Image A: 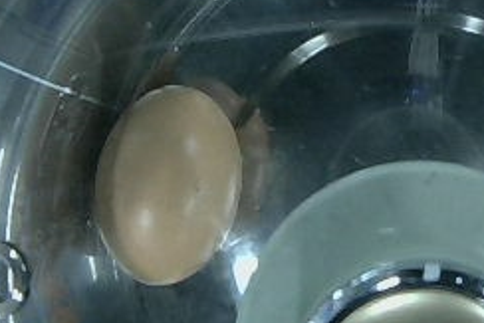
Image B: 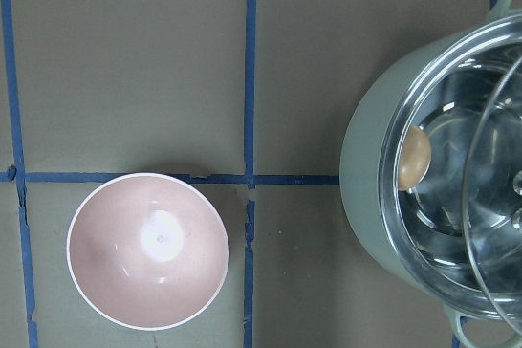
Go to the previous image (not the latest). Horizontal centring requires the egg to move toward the right.
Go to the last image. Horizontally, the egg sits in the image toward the right.
